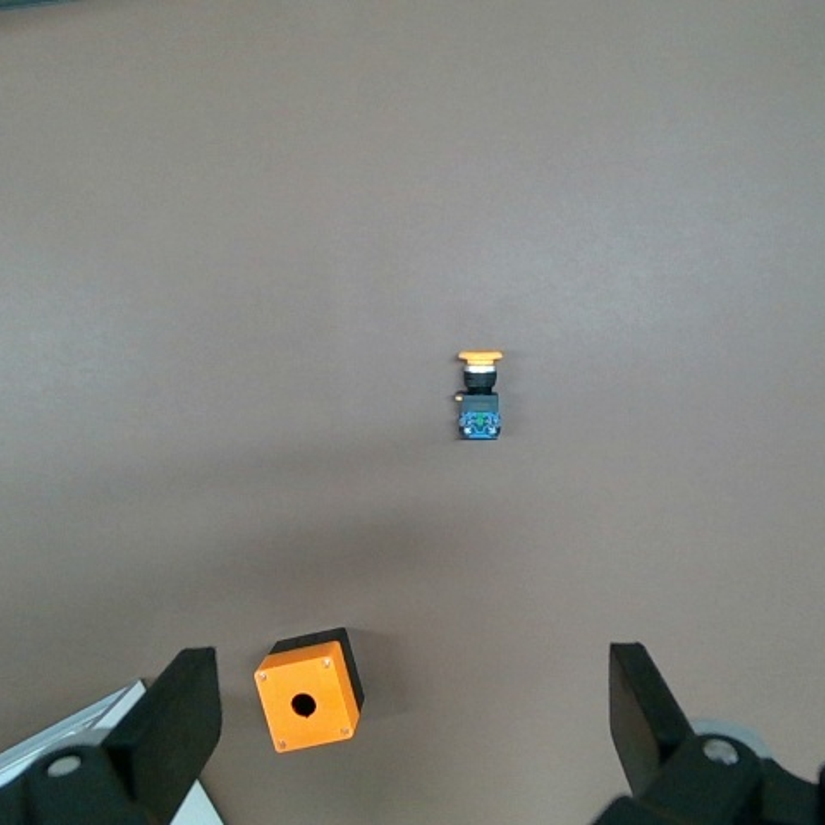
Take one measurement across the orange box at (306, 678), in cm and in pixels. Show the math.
Physical size ≈ 9.3 cm
Endpoints: (298, 638), (321, 742)
Size in the image = sqrt((321 - 298)^2 + (742 - 638)^2) = 107 px
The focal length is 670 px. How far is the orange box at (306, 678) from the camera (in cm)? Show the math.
Distance from the camera = focal length * physical size / size in the image = 670 * 9.3 / 107 = 58.2 cm
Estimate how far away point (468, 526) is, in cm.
61.9
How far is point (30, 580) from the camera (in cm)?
64.2
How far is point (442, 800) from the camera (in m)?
0.650
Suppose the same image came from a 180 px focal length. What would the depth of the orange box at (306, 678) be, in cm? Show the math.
Distance from the camera = focal length * physical size / size in the image = 180 * 9.3 / 107 = 15.6 cm
